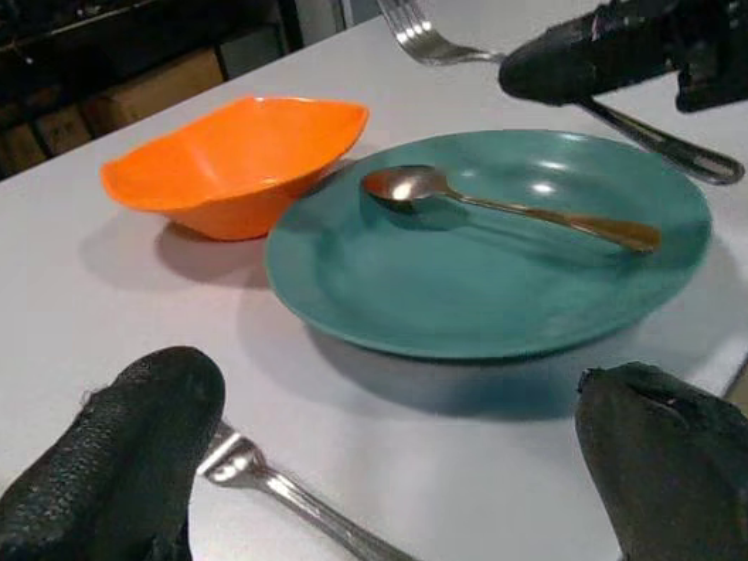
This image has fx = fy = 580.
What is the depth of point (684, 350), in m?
0.252
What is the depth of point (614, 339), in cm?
26.3
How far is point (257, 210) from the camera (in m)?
0.356
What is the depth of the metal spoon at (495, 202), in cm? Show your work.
Real size ≈ 17.6 cm
Edge pixels: (363, 179), (659, 231)
Size in the image = sqrt((659 - 363)^2 + (231 - 179)^2) = 301 px
Depth = focal length * real size / size in the image = 580 * 17.6 / 301 = 33.9 cm
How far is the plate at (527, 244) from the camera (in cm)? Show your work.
Real size ≈ 21.6 cm
Edge pixels: (268, 244), (707, 244)
Size in the image = 707 - 268 = 439 px
Depth = focal length * real size / size in the image = 580 * 21.6 / 439 = 28.5 cm
